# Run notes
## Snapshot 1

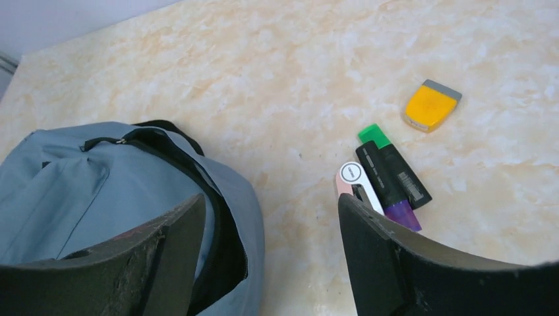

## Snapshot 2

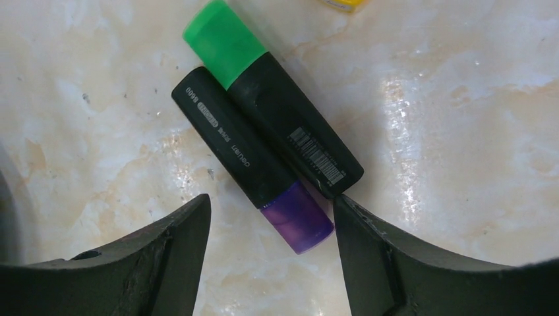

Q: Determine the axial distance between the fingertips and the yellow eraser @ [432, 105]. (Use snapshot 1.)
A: 17.0 cm from the fingertips.
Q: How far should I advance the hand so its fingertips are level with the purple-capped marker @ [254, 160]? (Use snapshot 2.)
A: Close to 0.7 cm.
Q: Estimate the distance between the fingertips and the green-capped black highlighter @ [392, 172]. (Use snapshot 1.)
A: I estimate 19.9 cm.
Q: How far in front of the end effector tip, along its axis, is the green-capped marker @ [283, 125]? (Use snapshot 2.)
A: About 1.5 cm along the axis.
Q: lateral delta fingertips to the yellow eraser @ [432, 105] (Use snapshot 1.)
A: Maybe 17.5 cm right.
